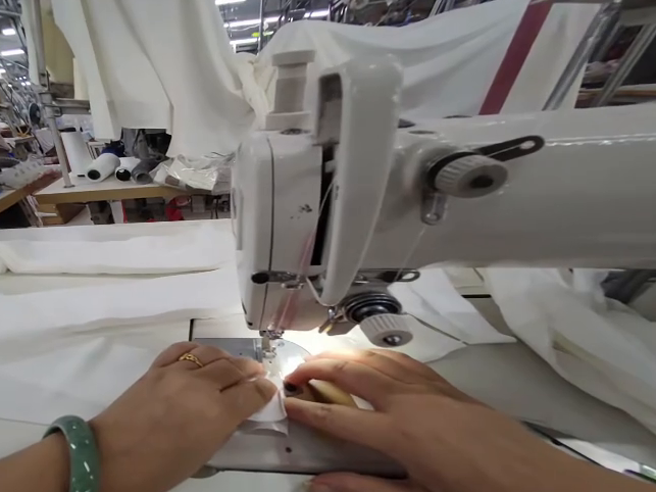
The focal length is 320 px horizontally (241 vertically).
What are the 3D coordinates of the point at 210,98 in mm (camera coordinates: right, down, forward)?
(-268, -486, 756)

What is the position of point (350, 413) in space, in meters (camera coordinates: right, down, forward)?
(0.012, 0.124, 0.197)

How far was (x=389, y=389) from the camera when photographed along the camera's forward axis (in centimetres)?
20.7

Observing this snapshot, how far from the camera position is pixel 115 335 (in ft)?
0.781

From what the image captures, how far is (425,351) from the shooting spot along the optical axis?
29.5 centimetres

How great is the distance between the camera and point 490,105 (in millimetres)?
652

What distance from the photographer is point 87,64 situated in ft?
1.718

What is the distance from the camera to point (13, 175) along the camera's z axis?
0.641 meters

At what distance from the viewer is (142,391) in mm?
155

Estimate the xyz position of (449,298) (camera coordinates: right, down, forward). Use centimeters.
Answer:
(10.4, 6.6, 37.6)

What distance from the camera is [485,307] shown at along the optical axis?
1.220 ft

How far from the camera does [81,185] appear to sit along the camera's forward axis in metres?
0.729
